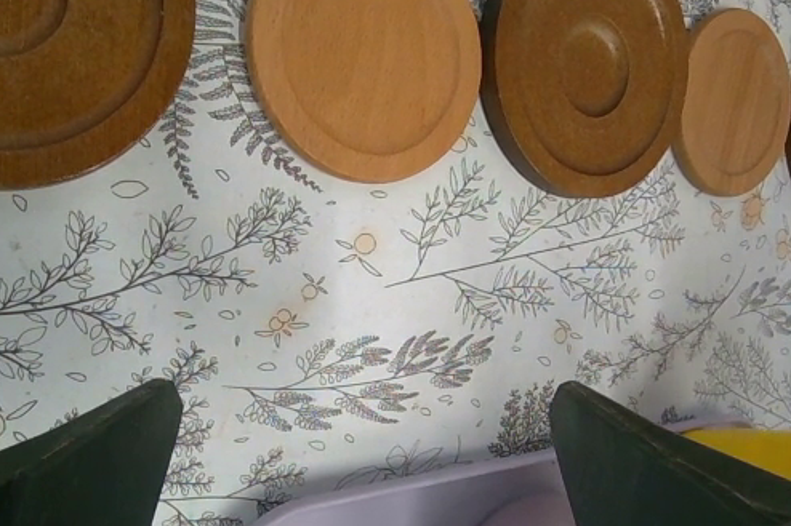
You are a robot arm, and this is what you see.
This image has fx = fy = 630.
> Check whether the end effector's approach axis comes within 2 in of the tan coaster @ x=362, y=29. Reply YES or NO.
YES
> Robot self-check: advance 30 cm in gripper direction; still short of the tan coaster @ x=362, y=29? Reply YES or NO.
NO
